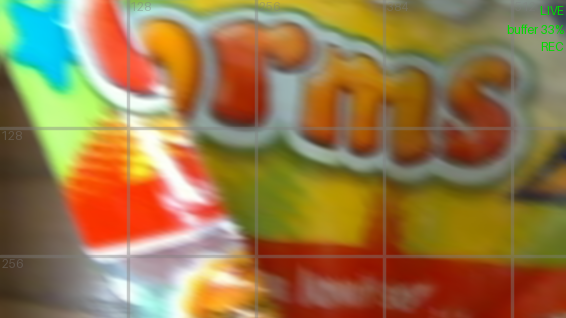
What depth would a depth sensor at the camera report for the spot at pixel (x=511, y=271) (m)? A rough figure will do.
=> I'd say 0.08 m.
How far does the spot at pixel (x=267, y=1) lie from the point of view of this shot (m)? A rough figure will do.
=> Estimated at 0.08 m.
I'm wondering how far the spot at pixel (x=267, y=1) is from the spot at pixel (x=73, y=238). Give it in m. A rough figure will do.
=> ~0.06 m
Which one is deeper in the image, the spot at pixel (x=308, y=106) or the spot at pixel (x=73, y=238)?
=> The spot at pixel (x=73, y=238) is deeper.
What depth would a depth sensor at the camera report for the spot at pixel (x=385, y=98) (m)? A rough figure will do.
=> Maybe 0.08 m.
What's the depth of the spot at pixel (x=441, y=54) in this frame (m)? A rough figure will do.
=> That's 0.08 m.
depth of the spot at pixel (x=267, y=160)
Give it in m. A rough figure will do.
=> About 0.08 m.
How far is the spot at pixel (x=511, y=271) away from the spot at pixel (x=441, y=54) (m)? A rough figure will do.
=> 0.03 m
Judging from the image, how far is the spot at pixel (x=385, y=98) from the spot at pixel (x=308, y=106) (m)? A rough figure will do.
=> Somewhere around 0.01 m.
